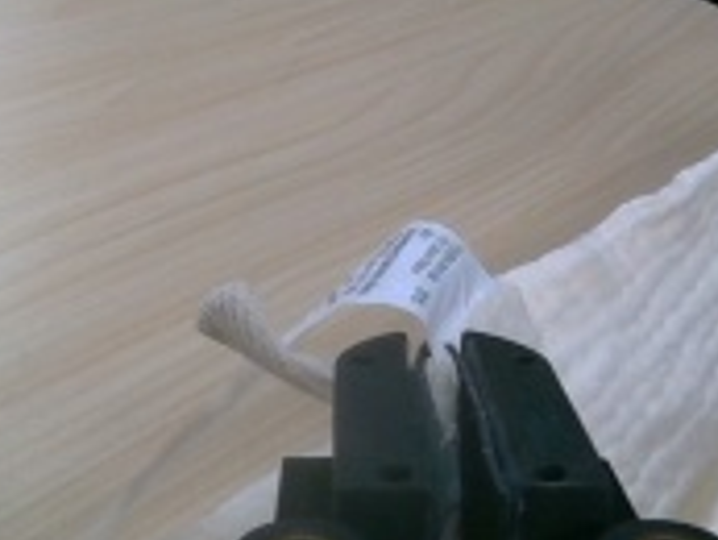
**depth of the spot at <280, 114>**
The range from the camera to the spot at <280, 114> is 35.2 centimetres.

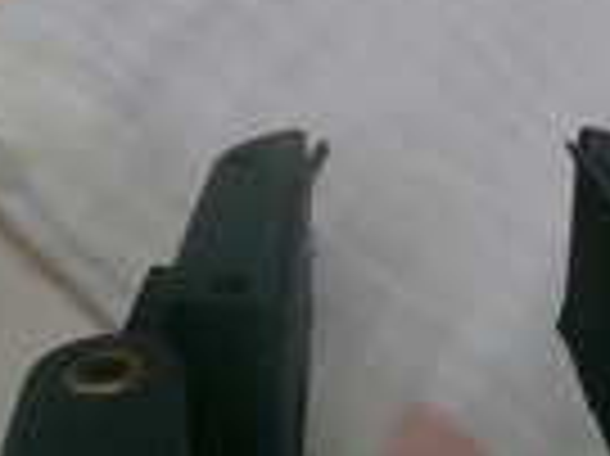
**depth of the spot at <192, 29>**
The range from the camera to the spot at <192, 29> is 15.6 centimetres.

